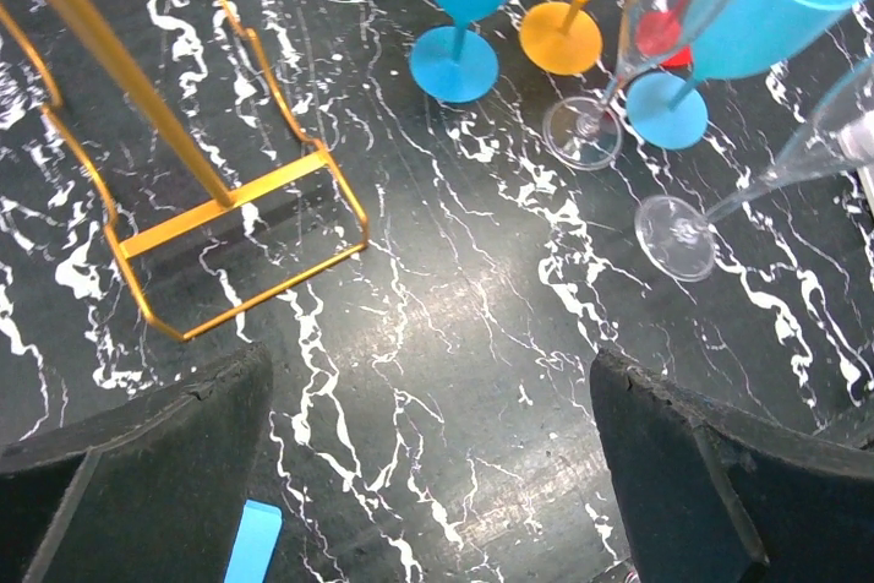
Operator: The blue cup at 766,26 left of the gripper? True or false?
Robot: False
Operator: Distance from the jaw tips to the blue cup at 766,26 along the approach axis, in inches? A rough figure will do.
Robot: 9 in
